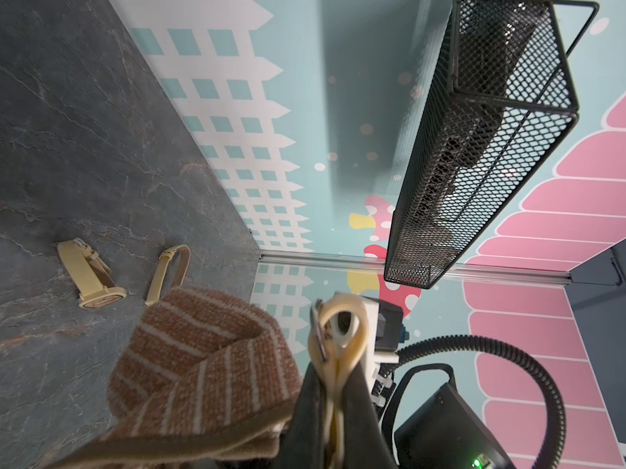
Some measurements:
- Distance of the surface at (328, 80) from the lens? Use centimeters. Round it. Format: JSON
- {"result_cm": 37}
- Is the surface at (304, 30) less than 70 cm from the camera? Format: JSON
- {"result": true}
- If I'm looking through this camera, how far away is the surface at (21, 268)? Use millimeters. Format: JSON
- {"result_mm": 219}
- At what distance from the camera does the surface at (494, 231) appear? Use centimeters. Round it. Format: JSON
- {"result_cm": 60}
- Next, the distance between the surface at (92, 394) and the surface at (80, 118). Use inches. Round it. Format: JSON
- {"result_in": 10}
